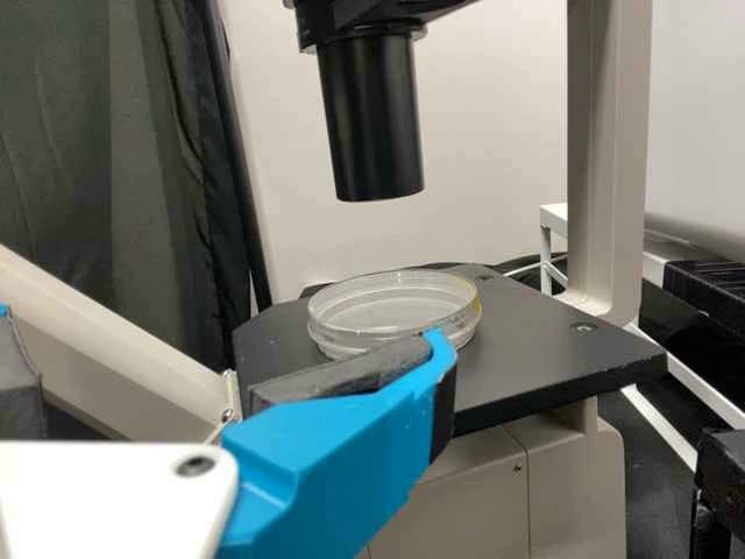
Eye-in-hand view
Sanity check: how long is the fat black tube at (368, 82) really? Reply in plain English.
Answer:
About 6.8 centimeters, I think.
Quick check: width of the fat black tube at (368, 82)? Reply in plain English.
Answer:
Roughly 4.2 centimeters.
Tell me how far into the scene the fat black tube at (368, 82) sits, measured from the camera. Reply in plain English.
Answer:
Estimated at 22.4 centimeters.
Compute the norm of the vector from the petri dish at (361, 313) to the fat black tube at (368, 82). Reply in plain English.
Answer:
Just about 11.1 centimeters.
